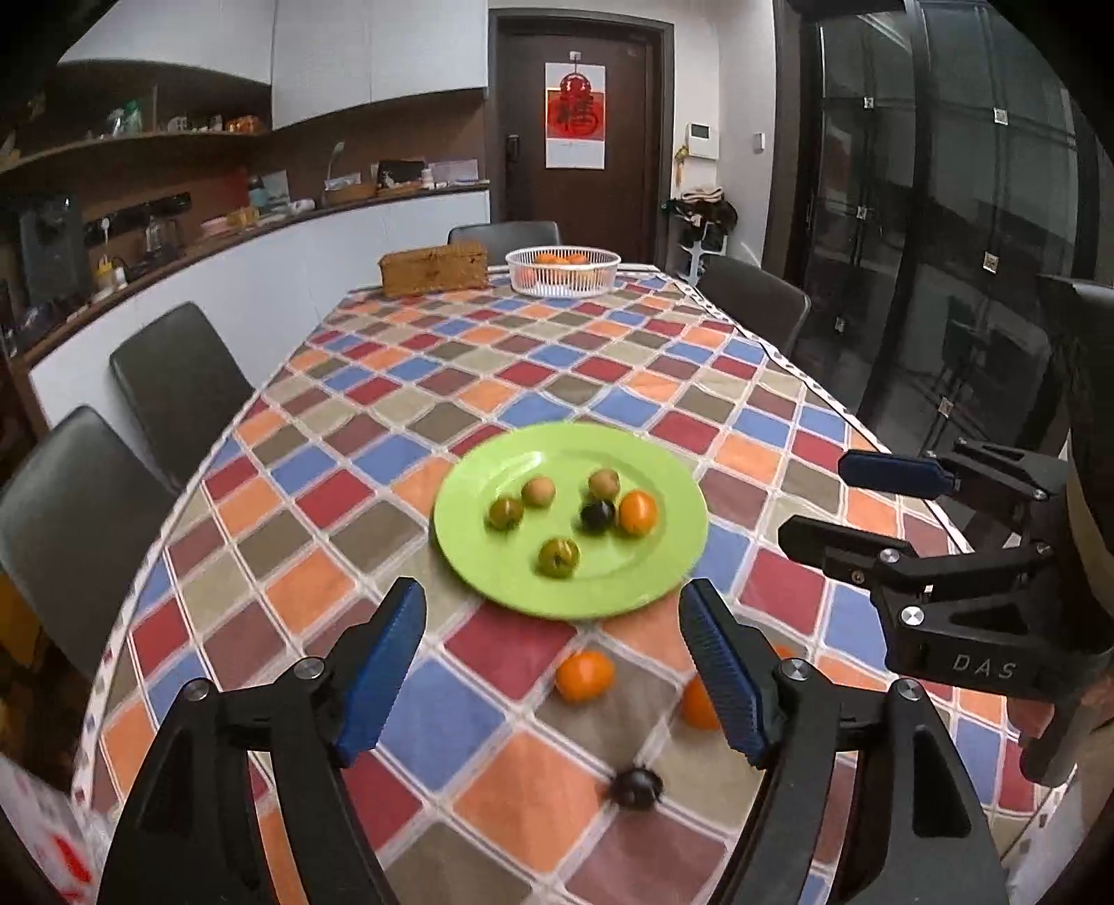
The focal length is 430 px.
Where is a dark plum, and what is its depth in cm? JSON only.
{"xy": [638, 787], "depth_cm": 17.2}
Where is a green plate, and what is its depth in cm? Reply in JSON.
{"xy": [655, 592], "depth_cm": 27.3}
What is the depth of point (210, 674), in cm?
21.8
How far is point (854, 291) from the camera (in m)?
1.285
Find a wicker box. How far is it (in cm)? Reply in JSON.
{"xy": [434, 270], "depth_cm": 88.2}
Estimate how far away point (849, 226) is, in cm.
119.9
